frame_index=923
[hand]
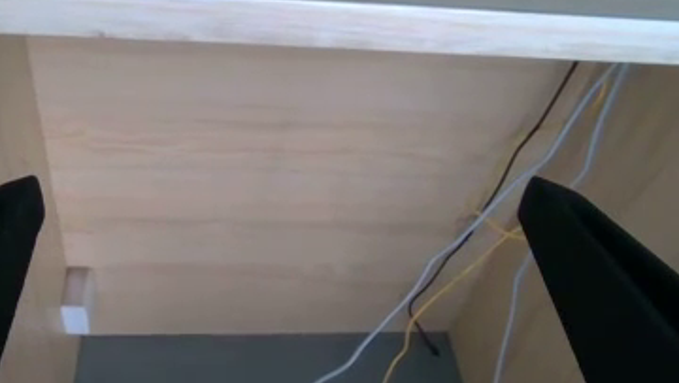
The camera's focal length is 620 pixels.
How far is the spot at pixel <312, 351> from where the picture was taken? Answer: roughly 119 cm
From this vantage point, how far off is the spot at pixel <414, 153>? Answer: roughly 95 cm
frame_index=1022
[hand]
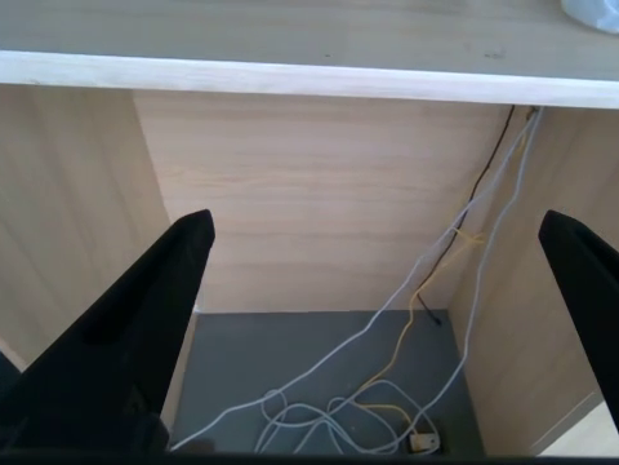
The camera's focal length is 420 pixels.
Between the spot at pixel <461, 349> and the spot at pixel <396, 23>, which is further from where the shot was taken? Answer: the spot at pixel <461, 349>
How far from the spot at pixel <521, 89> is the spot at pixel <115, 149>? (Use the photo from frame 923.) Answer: roughly 57 cm
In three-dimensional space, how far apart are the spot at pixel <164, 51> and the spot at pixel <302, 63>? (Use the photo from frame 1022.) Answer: roughly 8 cm
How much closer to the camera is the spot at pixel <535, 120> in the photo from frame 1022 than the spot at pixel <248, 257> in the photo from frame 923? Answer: 29 cm
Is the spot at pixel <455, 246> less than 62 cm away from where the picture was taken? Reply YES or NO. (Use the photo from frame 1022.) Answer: NO
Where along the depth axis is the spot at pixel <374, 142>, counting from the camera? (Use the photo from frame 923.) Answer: roughly 92 cm
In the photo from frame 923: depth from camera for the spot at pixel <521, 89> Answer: roughly 90 cm
